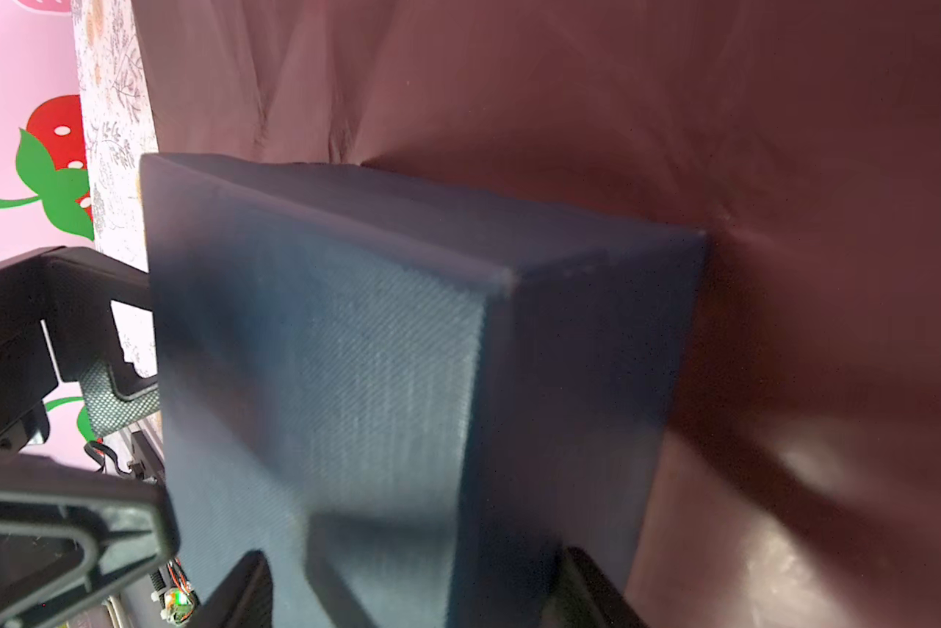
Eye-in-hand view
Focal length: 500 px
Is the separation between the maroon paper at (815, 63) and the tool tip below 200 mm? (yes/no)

Yes.

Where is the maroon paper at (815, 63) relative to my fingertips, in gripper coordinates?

Right: 73 mm, up: 83 mm and forward: 34 mm.

